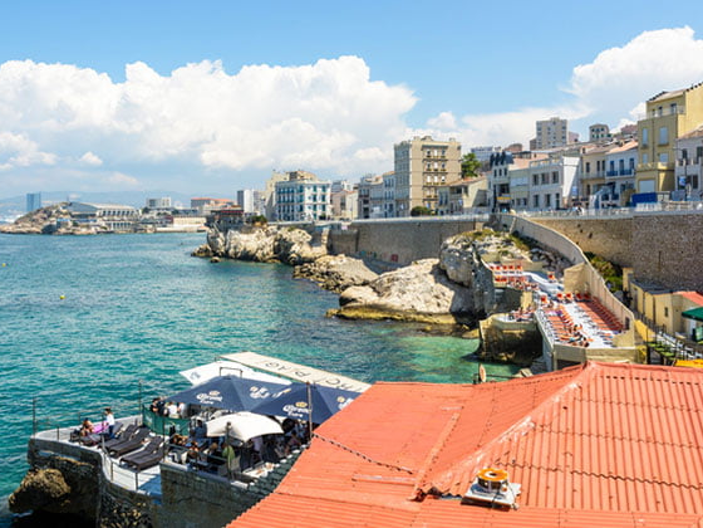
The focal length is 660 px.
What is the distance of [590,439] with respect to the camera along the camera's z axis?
8.98 m

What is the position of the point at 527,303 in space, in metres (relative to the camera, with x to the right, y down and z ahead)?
(9.23, 2.07, 34.29)

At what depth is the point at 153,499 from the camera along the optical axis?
14495mm

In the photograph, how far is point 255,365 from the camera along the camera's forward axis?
2115 cm

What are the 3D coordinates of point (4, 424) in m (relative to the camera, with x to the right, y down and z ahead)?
(-12.85, 5.93, 24.60)

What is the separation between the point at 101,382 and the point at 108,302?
29.3 metres

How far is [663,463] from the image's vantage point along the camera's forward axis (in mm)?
8443

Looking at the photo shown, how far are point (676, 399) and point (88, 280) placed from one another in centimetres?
7473

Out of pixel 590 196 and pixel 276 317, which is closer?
pixel 276 317

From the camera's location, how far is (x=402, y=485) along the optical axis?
9.08 metres

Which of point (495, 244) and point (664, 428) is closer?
point (664, 428)

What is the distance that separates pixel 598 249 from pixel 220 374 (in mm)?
30179

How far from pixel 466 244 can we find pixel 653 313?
871 inches

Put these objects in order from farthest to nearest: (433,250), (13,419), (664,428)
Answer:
(433,250)
(13,419)
(664,428)

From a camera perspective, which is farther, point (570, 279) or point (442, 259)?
point (442, 259)

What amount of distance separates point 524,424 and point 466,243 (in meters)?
41.8

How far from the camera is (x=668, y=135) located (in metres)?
50.0

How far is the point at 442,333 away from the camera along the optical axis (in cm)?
3967

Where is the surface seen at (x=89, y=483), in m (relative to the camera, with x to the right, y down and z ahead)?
(-6.71, 5.62, 17.00)

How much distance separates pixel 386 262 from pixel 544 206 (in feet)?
65.1

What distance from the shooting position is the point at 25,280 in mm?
75995

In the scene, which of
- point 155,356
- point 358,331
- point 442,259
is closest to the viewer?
point 155,356

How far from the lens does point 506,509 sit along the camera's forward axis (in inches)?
310
